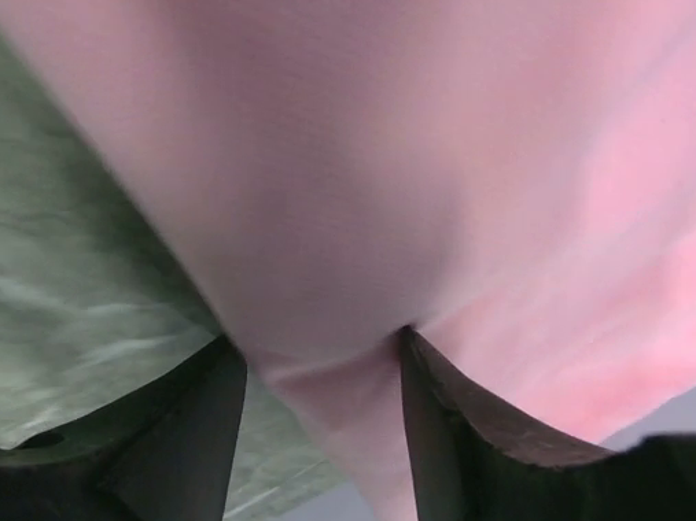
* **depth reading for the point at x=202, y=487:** 10.0 cm
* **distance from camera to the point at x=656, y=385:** 23.0 cm
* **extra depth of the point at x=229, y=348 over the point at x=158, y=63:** 5.3 cm
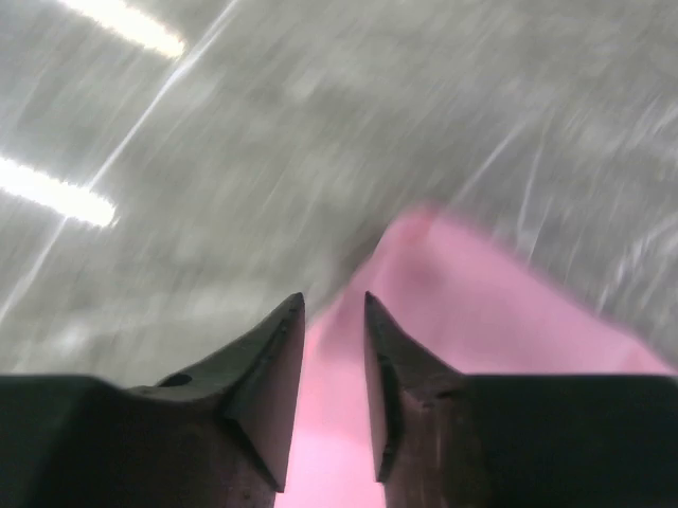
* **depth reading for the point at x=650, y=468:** 3.0 cm
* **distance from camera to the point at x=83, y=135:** 15.1 cm
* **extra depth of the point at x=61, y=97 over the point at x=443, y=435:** 10.7 cm
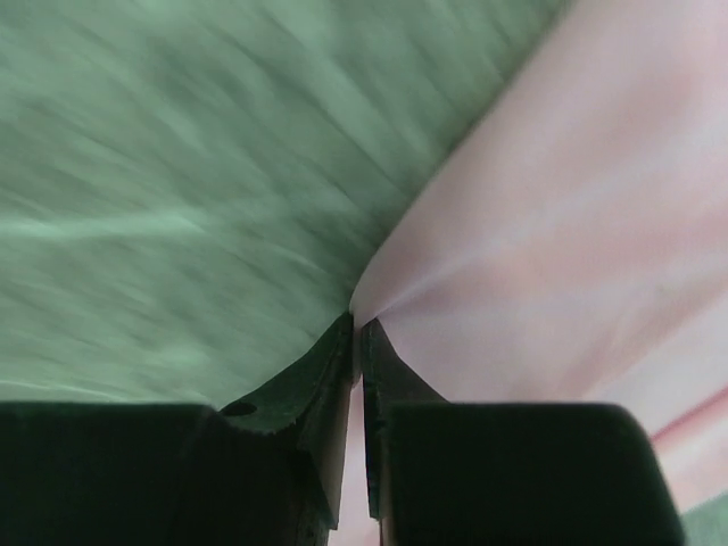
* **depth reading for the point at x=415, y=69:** 10.7 cm
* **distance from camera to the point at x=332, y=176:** 12.0 cm
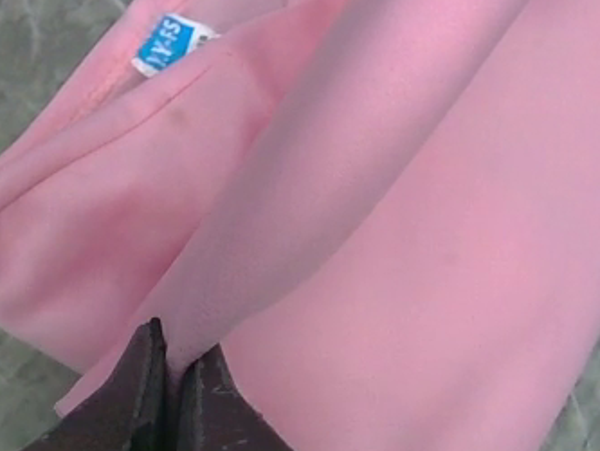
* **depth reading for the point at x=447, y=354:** 19.6 cm
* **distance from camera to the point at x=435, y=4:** 14.2 cm
